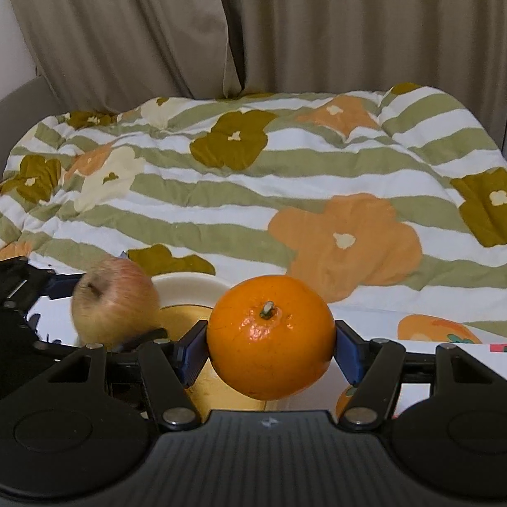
Query: Suppose the robot picks up the apple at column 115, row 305, then the orange at column 271, row 328. Which way does its hand move between the picks, right or left?
Result: Right
Query: Moving the center of a region of interest from the apple over to the orange at column 271, row 328, is the horizontal move to the left or right?
Result: Right
